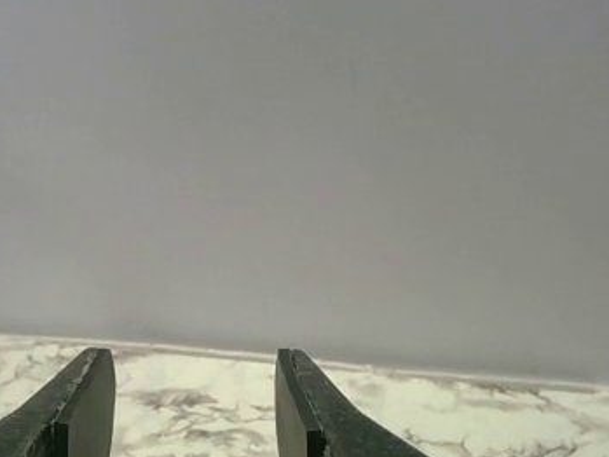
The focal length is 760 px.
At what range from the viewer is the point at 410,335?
0.794 m

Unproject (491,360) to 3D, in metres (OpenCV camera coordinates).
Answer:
(0.185, 0.134, 0.779)

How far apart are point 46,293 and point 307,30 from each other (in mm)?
502

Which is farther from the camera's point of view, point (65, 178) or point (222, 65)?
point (65, 178)

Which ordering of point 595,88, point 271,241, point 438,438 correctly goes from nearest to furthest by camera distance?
point 595,88 < point 438,438 < point 271,241

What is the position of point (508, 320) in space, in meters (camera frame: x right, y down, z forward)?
(0.194, 0.089, 0.749)

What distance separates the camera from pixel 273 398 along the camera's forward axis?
795mm

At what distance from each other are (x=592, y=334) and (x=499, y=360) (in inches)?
3.64

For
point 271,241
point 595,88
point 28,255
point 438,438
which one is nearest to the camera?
point 595,88

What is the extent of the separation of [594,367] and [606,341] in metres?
0.033

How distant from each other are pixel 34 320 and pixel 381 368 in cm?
46.8

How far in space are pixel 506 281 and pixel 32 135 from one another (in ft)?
1.688

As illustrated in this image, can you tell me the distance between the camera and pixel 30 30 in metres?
0.740

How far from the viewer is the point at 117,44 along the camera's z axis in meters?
0.720

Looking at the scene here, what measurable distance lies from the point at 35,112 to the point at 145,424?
1.161ft

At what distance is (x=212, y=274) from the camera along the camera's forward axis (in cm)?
83.4

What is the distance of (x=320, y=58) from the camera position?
2.192ft

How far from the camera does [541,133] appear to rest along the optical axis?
64.6 centimetres

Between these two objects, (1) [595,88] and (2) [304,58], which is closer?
(1) [595,88]

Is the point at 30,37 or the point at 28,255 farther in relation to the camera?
the point at 28,255

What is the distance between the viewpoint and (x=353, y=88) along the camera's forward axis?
0.674 m

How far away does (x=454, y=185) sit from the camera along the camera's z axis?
2.273 feet

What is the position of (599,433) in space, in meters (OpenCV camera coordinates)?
(0.259, 0.183, 0.692)
